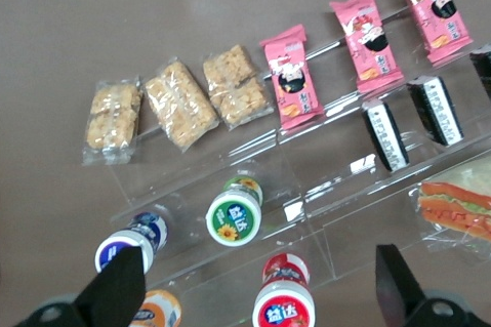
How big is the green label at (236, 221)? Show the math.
Real size ≈ 4.2 cm
Edges: (212, 221), (253, 221)
Size in pixels = 253 - 212 = 41 px
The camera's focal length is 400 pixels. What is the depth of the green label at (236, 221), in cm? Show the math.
Depth = focal length * real size / size in pixels = 400 * 4.2 / 41 = 41.0 cm
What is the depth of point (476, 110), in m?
0.56
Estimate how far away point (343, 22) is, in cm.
49.0
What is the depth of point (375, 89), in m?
0.50
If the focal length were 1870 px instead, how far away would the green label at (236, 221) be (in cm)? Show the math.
Depth = focal length * real size / size in pixels = 1870 * 4.2 / 41 = 191.6 cm
